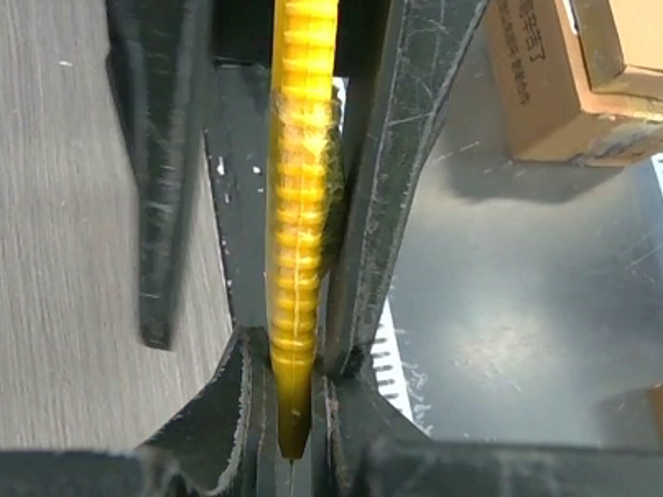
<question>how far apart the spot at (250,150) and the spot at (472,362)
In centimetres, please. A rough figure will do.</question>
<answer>about 25 centimetres</answer>
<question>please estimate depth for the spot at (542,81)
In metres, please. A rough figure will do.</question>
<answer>about 0.57 metres</answer>
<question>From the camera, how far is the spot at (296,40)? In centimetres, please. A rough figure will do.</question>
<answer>about 10 centimetres</answer>
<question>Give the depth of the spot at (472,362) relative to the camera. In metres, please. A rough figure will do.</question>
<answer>about 0.53 metres</answer>
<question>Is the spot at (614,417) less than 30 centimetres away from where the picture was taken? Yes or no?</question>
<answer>no</answer>
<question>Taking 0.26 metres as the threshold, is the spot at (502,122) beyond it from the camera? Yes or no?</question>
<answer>yes</answer>
